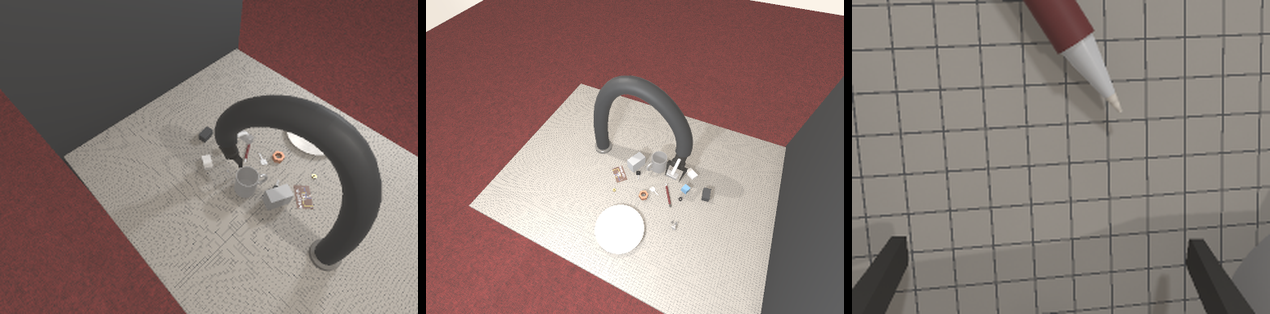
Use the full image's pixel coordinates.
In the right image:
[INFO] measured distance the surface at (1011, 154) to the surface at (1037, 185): 11 mm.
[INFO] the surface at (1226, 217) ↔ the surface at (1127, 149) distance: 36 mm.
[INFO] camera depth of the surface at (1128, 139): 115 mm.
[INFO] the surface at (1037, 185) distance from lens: 115 mm.
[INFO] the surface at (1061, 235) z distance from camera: 119 mm.
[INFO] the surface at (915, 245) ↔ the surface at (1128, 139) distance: 63 mm.
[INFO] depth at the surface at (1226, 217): 123 mm.
